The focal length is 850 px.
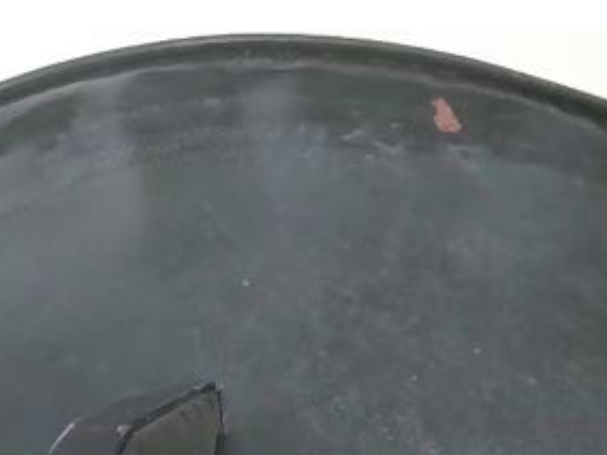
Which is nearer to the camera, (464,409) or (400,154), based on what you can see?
(464,409)

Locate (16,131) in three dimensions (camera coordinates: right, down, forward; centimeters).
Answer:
(-4.5, -1.5, 14.6)

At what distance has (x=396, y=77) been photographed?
152 mm

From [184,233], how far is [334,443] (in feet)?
0.145

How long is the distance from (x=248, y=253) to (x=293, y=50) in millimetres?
44

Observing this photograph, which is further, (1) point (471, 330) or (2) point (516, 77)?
(2) point (516, 77)

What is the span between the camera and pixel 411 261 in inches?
5.01

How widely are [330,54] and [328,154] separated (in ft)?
0.071

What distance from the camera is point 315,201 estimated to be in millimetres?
137

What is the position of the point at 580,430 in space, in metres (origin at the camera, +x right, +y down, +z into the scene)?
(0.036, 0.026, 0.104)

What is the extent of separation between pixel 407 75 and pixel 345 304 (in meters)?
0.050

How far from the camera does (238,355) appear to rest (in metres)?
0.117

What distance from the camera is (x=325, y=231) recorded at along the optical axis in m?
0.133

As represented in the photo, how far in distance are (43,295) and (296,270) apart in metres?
0.036

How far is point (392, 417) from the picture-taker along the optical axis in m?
0.108

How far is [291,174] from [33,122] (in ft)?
0.140

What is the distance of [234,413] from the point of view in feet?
0.364

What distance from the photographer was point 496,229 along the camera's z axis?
0.131 metres

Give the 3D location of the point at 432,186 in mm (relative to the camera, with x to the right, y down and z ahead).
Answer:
(21, -7, 138)

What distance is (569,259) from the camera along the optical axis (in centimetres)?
12.5

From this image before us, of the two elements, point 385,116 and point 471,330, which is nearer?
point 471,330
